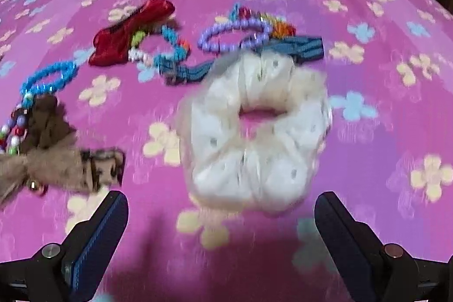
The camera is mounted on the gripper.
Operator: What width must the gripper clear to close on the cream scrunchie? No need to be exact.
Robot: Just about 94 millimetres.
